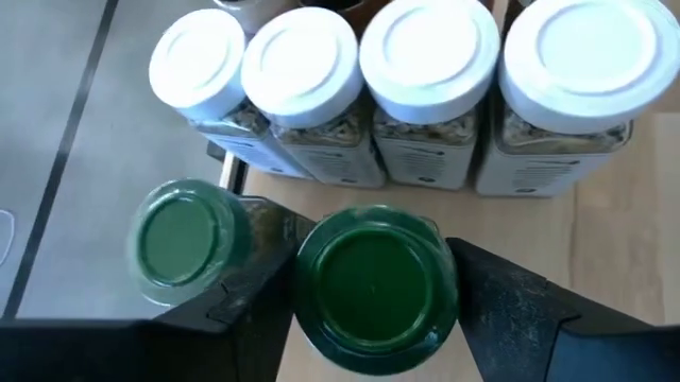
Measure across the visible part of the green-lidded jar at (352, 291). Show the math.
Physical size ≈ 4.0 cm
Edges: (295, 296), (456, 284)
Size in pixels = √((456 - 295)² + (296 - 284)²) = 161 px
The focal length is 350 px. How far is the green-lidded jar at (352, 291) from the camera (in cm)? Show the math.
Distance = focal length × physical size / size in pixels = 350 × 4.0 / 161 = 8.7 cm
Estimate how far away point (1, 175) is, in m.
1.565
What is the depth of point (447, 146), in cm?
13.8
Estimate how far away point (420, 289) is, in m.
0.082
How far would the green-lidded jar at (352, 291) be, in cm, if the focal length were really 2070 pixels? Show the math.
Distance = focal length × physical size / size in pixels = 2070 × 4.0 / 161 = 51.4 cm
